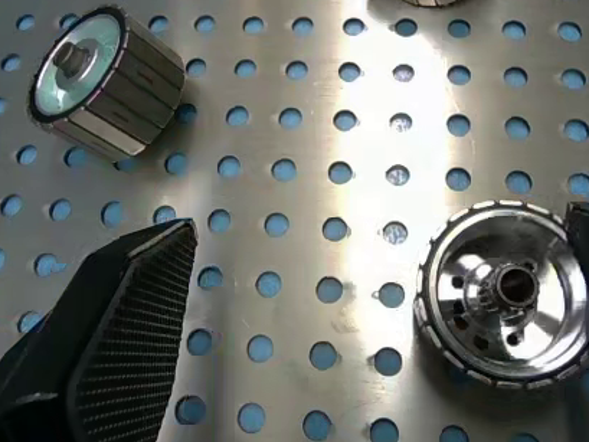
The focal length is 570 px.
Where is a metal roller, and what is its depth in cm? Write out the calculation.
Location: (107, 84)
Endpoints: (53, 46), (160, 130)
Size in pixels = sqrt((160 - 53)**2 + (130 - 46)**2) = 136 px
Physical size ~ 3.6 cm
Depth = focal length * physical size / size in pixels = 570 * 3.6 / 136 = 15.1 cm
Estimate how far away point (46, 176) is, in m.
0.160
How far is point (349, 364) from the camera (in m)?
0.130
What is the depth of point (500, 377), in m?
0.109
